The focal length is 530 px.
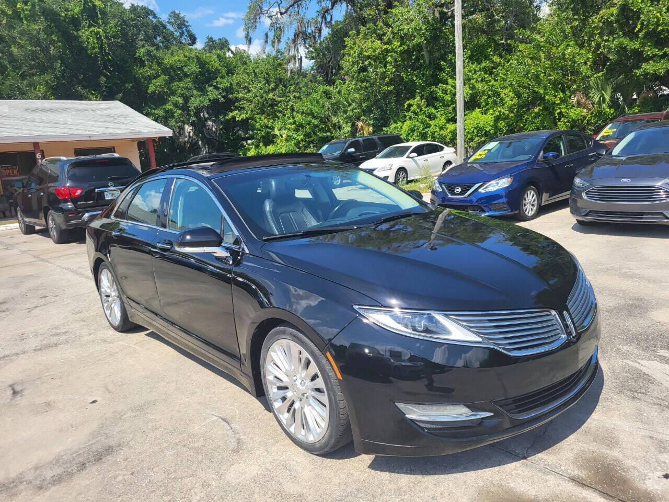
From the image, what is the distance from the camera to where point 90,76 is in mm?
34750

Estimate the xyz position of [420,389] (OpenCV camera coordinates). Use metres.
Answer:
(0.40, 0.64, 2.45)

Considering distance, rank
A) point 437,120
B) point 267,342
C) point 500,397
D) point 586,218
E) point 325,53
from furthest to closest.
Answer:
point 325,53, point 437,120, point 586,218, point 267,342, point 500,397

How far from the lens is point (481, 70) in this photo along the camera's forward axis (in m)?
22.3

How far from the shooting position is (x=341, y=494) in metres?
2.62

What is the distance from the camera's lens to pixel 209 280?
3523 mm

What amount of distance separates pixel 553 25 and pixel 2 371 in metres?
18.8

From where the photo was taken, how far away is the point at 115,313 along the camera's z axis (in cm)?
530

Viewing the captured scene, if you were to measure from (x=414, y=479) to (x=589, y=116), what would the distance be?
690 inches

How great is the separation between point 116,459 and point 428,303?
2082 mm

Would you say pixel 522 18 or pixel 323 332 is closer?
pixel 323 332

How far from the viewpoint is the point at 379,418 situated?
2.53 metres

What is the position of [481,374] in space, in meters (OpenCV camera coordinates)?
(0.68, 0.57, 2.43)

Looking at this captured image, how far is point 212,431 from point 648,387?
110 inches

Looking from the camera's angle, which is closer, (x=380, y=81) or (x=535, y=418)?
(x=535, y=418)

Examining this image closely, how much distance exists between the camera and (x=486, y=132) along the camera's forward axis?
20031 mm

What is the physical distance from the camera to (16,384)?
4348mm

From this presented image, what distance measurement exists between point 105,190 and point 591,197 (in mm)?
9189

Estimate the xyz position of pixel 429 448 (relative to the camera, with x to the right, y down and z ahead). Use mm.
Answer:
(450, 936, 2504)

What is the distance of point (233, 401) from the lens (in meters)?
3.70

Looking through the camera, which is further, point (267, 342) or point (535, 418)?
point (267, 342)

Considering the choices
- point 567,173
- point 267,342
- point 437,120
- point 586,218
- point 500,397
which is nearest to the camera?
point 500,397

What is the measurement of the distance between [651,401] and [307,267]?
2.25m
